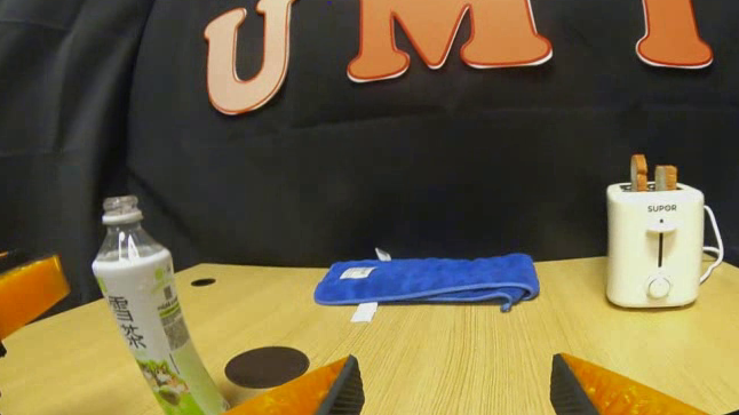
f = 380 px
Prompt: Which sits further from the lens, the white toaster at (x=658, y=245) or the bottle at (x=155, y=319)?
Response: The white toaster

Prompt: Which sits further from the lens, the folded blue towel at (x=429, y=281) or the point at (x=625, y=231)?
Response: The folded blue towel at (x=429, y=281)

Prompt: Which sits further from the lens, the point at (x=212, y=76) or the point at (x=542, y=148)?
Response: The point at (x=212, y=76)

